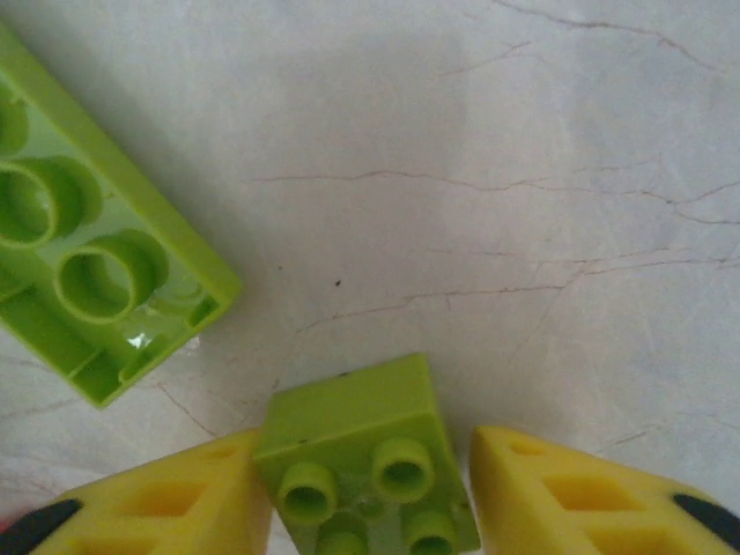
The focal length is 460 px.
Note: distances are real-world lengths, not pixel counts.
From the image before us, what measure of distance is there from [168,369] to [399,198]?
5.6 cm

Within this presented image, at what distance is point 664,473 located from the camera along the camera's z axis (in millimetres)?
96

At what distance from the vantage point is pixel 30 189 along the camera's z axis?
0.235 ft

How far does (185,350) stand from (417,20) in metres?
0.071

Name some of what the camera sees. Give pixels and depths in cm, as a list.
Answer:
- lime brick (353, 434): 7.2 cm

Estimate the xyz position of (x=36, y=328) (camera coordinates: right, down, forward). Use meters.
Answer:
(-0.055, 0.008, 0.075)

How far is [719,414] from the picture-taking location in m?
0.091

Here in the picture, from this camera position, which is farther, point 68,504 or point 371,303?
point 371,303

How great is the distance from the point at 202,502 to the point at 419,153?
0.202ft

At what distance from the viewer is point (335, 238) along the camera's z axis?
80mm

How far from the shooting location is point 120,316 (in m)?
0.072

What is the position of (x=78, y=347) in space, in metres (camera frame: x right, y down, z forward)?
(-0.050, 0.012, 0.079)

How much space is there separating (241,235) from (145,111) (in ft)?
0.082

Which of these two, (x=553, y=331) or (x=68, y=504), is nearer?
(x=68, y=504)

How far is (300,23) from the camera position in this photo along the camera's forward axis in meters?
0.069

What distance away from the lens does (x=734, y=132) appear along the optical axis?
0.239ft

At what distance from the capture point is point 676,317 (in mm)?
84
